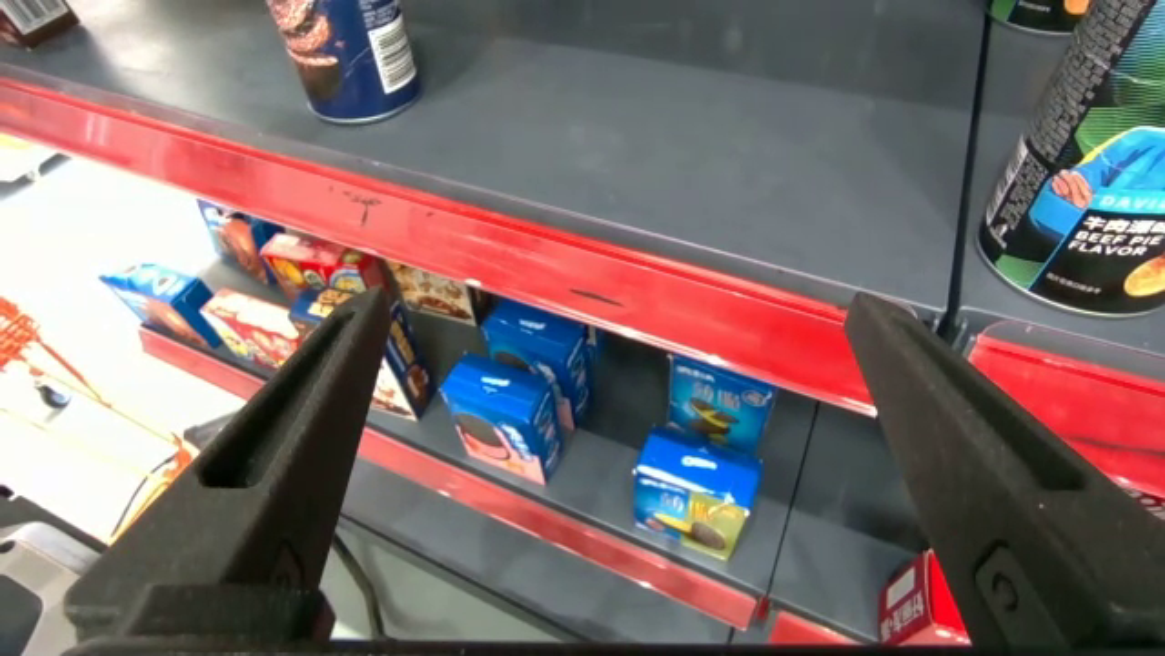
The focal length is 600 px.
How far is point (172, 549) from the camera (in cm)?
6.8
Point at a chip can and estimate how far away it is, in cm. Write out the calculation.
Position in the image: (346, 39)
Opposite edges: (297, 67), (406, 38)
Size in pixels = sqrt((406 - 297)**2 + (67 - 38)**2) = 113 px
Actual size ~ 5.8 cm
Distance = focal length * actual size / size in pixels = 600 * 5.8 / 113 = 30.8 cm
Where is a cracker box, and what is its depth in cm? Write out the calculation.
Position in the image: (499, 398)
Opposite edges: (441, 390), (560, 438)
Size in pixels = sqrt((560 - 441)**2 + (438 - 390)**2) = 128 px
Actual size ~ 12.3 cm
Distance = focal length * actual size / size in pixels = 600 * 12.3 / 128 = 57.7 cm
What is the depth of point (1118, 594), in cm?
6.5
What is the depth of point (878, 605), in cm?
51.9
